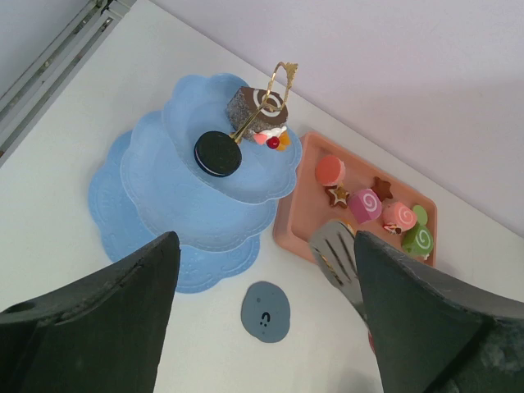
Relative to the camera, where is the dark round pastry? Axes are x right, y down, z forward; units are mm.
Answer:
(-52, -44, 338)
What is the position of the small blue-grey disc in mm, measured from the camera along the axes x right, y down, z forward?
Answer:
(-8, 176, 534)
